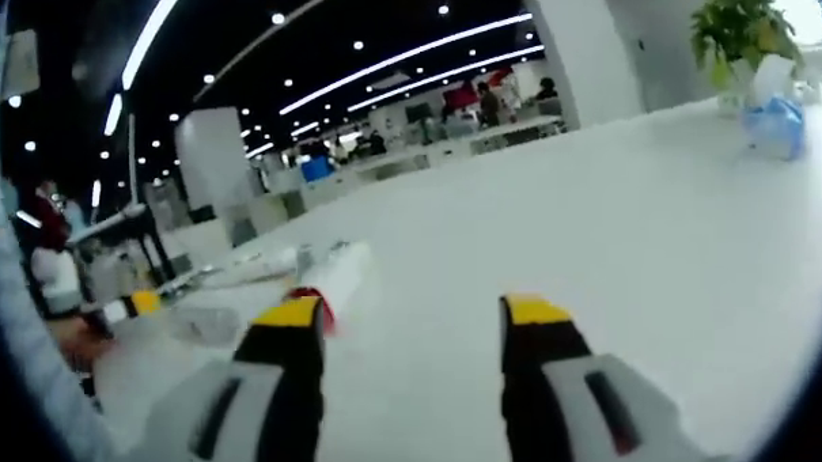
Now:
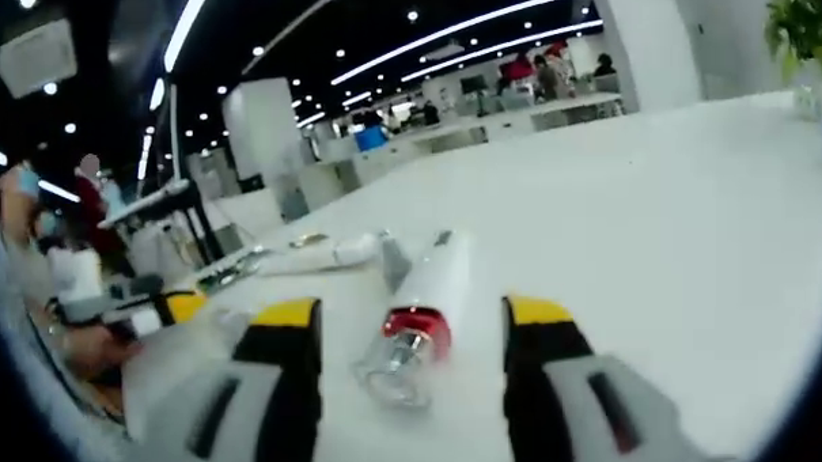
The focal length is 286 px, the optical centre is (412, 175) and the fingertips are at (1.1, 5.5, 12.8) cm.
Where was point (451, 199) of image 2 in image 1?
[402, 217]
